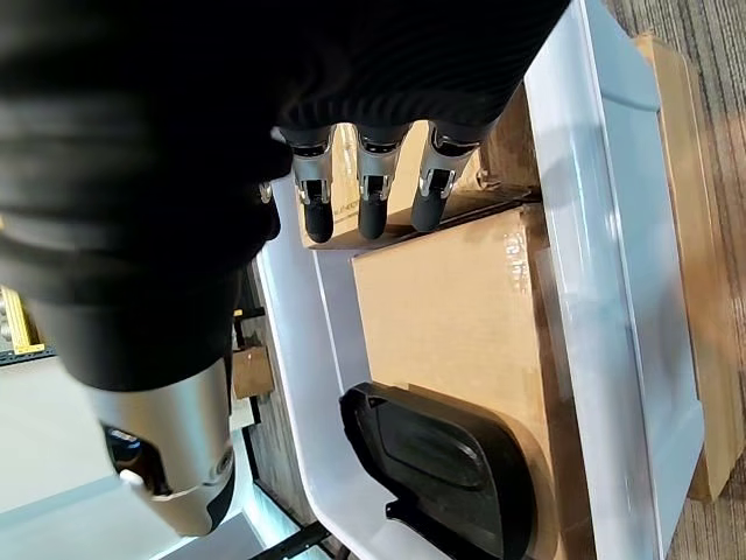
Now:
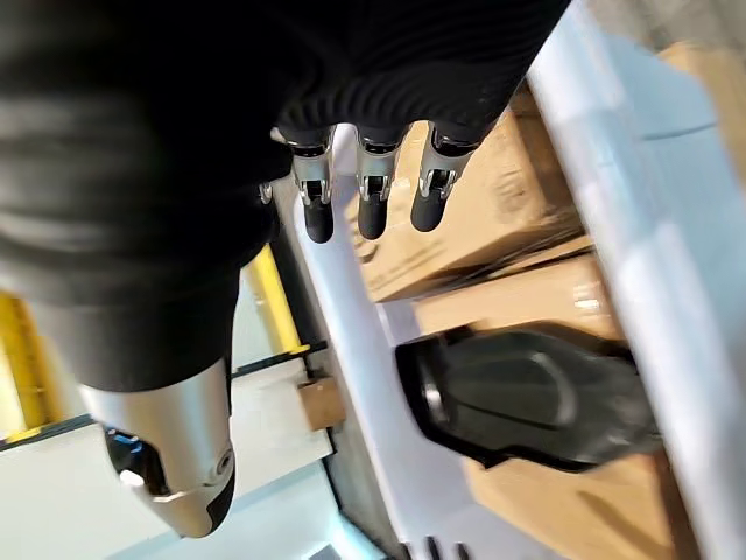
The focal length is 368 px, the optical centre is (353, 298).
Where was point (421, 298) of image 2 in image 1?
[357, 253]
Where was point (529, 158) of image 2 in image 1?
hidden
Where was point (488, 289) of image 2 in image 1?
[425, 242]
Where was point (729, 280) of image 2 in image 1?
[650, 259]
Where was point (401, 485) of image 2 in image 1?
[313, 445]
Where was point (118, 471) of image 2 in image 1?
on the gripper
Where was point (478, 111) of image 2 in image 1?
on the gripper
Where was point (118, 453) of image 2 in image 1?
on the gripper
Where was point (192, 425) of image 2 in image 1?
on the gripper
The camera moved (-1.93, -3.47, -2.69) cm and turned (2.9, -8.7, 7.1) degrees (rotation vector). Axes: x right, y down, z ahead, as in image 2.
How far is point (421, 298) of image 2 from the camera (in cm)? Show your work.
Match in image 1: (357, 253)
Lens distortion: small
Without the rotation = (357, 253) rotated by (-2.9, 8.7, -7.1) degrees = (409, 268)
Disparity in y = 268 − 298 = -30 px
Pixels from centre = 268 − 298 = -30 px
Depth = (focal length × move down − pixels from centre × move ahead) ÷ disparity = (368 × (-3.47) − (-30) × (-2.69)) ÷ (-30) = (-1276.96 − 80.7) ÷ (-30) = -1357.66 ÷ (-30) = 45.3 cm
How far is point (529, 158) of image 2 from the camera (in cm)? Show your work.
Match in image 1: hidden, so can't triangulate
Depth ≈ 24.7 cm
